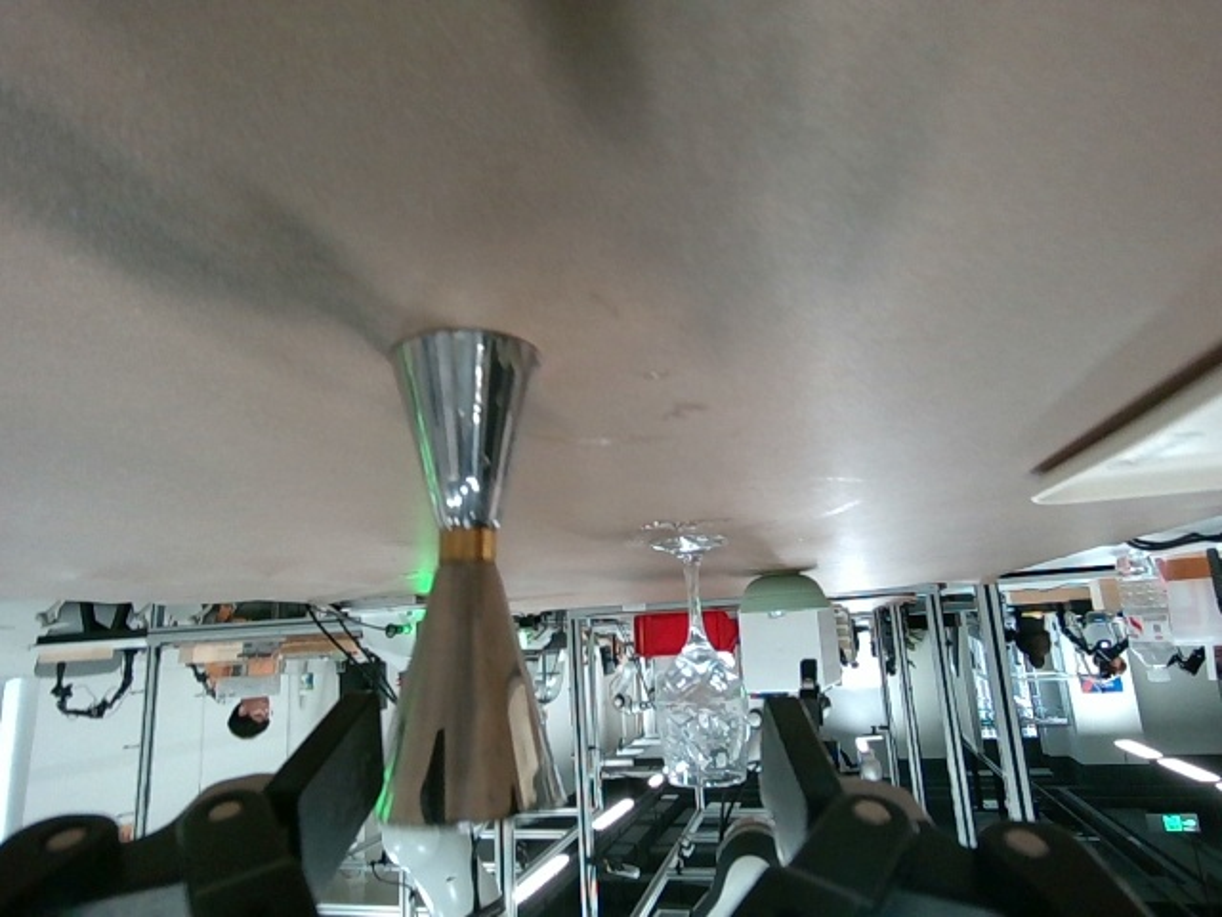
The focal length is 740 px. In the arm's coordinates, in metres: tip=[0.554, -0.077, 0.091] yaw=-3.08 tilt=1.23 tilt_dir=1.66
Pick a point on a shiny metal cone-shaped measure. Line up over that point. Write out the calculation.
Shiny metal cone-shaped measure: at (468, 744)
Where the gripper would land: (545, 329)
Error right in the image ≈ -0.022 m
Error up in the image ≈ 0.003 m
Image right, in the arm's axes = (cos(yaw), sin(yaw)) = (cos(-3.08), sin(-3.08)) = (-0.998, -0.062)
Image up, in the arm's axes = (-sin(yaw), cos(yaw)) = (0.062, -0.998)
Move = error right × image right + error up × image up = -0.022 × (-0.998, -0.062) + 0.003 × (0.062, -0.998) = (0.022, -0.002) m
Goal = tip + move = (0.554, -0.077) + (0.022, -0.002) = (0.576, -0.079) m
Distance to move = √(0.022² + (-0.002)²) = 0.022 m
Already lined up (within 0.02 m)? 0.022 ≥ 0.02, so no
